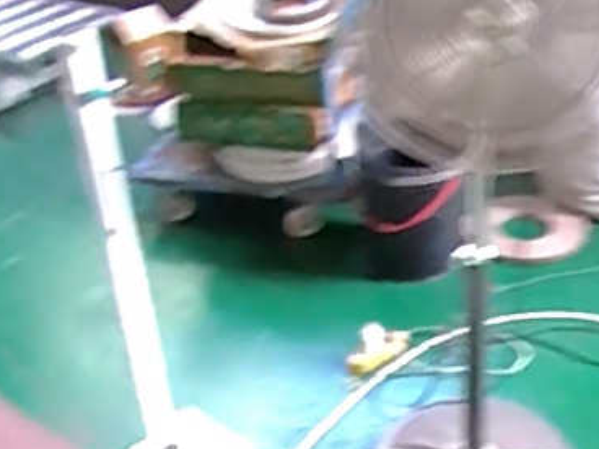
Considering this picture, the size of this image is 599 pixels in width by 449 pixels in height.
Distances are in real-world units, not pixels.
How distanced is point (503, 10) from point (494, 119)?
0.332m

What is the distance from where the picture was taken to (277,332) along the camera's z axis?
8.537 feet

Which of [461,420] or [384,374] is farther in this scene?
[384,374]

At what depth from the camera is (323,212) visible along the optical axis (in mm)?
2711

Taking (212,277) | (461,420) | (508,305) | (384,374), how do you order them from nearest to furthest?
(461,420) → (384,374) → (508,305) → (212,277)

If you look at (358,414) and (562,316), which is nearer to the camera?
(358,414)

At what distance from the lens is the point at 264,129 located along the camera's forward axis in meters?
2.473

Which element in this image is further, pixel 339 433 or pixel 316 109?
pixel 316 109

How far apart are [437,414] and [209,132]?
3.435ft

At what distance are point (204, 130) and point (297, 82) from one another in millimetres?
328

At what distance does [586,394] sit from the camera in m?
2.169

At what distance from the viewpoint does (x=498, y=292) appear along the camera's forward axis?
2.515m

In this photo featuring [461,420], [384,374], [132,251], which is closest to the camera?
[132,251]

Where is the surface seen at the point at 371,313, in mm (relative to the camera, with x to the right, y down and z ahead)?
(200, 244, 2536)

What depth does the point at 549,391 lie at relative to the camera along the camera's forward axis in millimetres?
2143

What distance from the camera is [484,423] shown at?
1.973 m

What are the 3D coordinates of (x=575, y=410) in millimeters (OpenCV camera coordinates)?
(633, 427, 2107)

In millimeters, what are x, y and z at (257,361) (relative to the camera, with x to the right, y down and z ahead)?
(-114, 380, 2570)

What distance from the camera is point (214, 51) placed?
2479mm

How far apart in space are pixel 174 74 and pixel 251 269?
24.07 inches

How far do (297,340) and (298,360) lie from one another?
0.196ft

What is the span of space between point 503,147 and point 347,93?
3.357ft

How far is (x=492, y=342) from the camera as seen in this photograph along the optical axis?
2.232 metres
